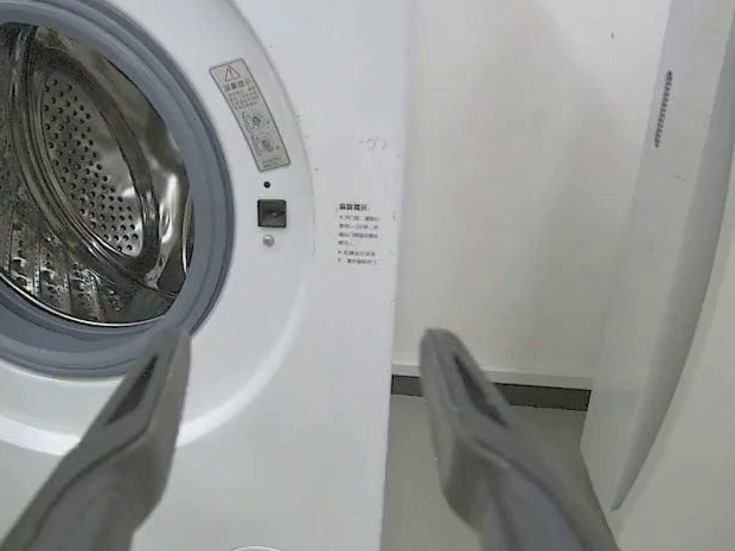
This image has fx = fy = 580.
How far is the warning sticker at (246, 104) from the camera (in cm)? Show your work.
Physical size: about 8.0 cm
Edges: (226, 63), (277, 167)
Size in the image = sqrt((277 - 226)^2 + (167 - 63)^2) = 116 px
Depth = focal length * physical size / size in the image = 580 * 8.0 / 116 = 40.0 cm
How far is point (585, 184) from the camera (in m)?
0.851
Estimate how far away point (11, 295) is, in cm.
60.9
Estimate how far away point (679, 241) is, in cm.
58.4
